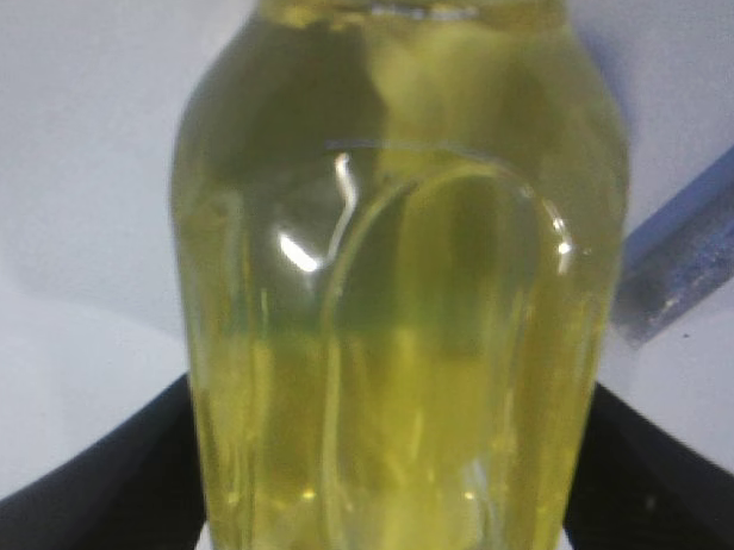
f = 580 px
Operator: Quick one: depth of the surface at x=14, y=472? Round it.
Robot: Around 17 cm
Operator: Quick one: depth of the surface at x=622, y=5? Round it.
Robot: Around 11 cm
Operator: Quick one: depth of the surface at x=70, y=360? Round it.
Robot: Around 15 cm
